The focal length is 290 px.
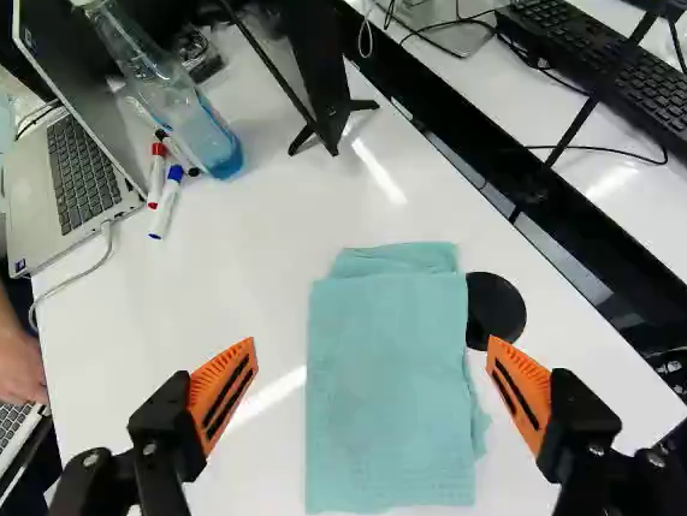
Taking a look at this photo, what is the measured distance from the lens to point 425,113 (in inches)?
17.65

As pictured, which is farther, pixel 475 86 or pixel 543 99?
pixel 475 86

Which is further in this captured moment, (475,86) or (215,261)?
(475,86)

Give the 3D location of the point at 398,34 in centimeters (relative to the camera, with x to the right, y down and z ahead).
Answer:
(9.5, -37.5, 50.3)

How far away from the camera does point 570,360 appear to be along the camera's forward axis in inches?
10.40

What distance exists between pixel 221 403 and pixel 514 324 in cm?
28.4

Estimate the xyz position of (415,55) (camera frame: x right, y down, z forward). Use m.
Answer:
(0.117, -0.322, 0.475)

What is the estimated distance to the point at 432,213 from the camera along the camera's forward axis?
0.362m

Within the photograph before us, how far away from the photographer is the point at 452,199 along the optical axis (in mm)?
365

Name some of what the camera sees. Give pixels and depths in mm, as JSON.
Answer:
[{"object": "smooth glossy white tabletop", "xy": [229, 289], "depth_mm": 372}]

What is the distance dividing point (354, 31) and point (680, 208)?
57.6 cm

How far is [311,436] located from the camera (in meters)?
0.273

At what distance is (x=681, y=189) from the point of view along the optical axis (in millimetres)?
305

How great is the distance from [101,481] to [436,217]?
0.354m

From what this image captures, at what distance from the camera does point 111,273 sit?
418mm

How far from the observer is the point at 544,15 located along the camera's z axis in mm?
425

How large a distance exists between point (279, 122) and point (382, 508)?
52.0 cm
